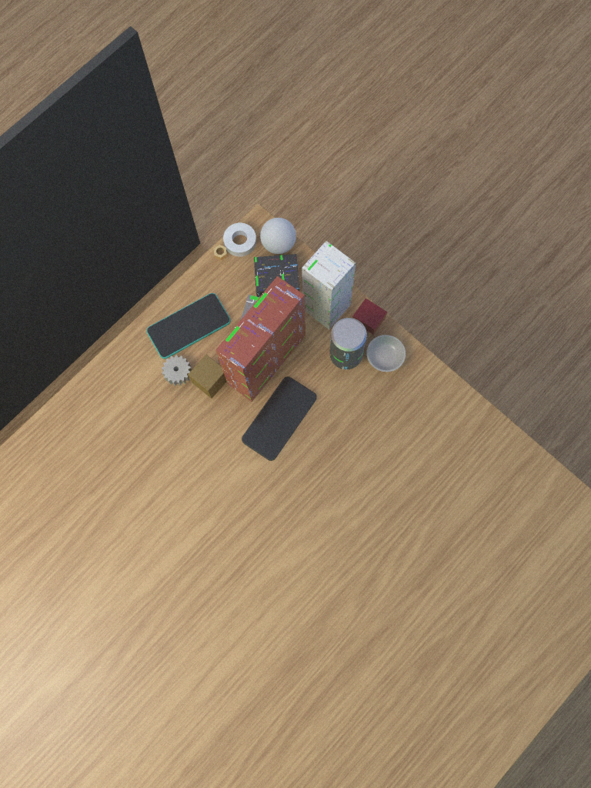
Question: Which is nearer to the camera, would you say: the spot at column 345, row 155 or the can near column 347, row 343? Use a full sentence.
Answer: Between the can near column 347, row 343 and the spot at column 345, row 155, the nearer to the camera turns out to be the can near column 347, row 343.

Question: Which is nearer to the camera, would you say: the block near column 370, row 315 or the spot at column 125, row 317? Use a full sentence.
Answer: Between the spot at column 125, row 317 and the block near column 370, row 315, the nearer to the camera turns out to be the block near column 370, row 315.

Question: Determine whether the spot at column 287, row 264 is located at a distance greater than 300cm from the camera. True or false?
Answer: False.

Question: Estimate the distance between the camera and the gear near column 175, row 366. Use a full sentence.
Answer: The depth at the gear near column 175, row 366 is 156cm.

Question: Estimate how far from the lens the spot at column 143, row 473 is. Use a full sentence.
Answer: From the lens, the spot at column 143, row 473 is about 152cm away.

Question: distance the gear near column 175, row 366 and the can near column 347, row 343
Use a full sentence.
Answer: A straight line from the gear near column 175, row 366 to the can near column 347, row 343 would be 35cm long.

